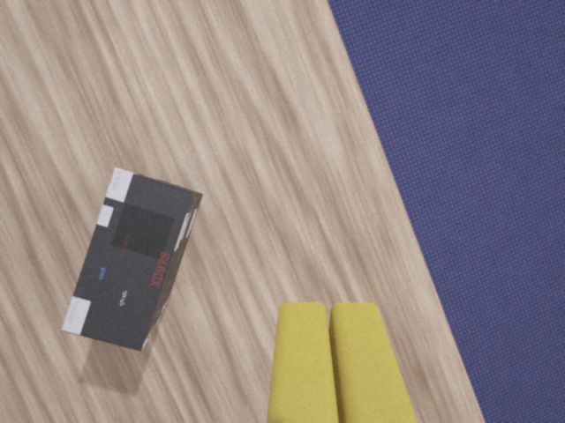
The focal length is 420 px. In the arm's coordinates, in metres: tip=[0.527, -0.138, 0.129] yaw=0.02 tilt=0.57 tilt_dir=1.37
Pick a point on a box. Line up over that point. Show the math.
Box: at (131, 259)
Spot straight below the gripper: (257, 242)
Error right in the picture: about -0.058 m
Error up in the picture: about 0.004 m
Picture right, in the arm's axes = (cos(yaw), sin(yaw)) = (cos(0.02), sin(0.02)) = (1.000, 0.020)
Picture up, in the arm's axes = (-sin(yaw), cos(yaw)) = (-0.020, 1.000)
Move = error right * picture right + error up * picture up = -0.058 * (1.000, 0.020) + 0.004 * (-0.020, 1.000) = (-0.058, 0.003) m
New position = tip + move = (0.527, -0.138) + (-0.058, 0.003) = (0.469, -0.135) m
Length of the move = sqrt((-0.058)^2 + 0.003^2) = 0.058 m
Already lined up (within 0.02 m)? 0.058 >= 0.02, so no
